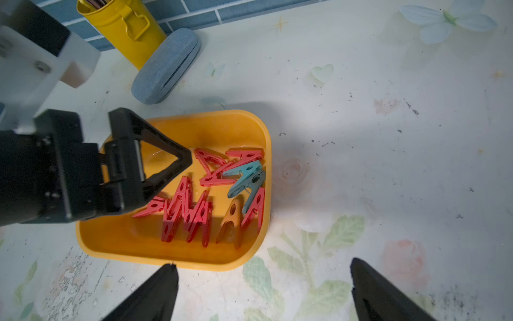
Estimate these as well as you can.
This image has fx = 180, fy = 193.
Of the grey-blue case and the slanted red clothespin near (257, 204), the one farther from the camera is the grey-blue case.
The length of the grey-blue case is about 0.157 m.
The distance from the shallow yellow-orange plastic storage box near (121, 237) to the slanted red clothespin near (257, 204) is 0.196 m.
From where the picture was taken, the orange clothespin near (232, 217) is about 0.235 m away.
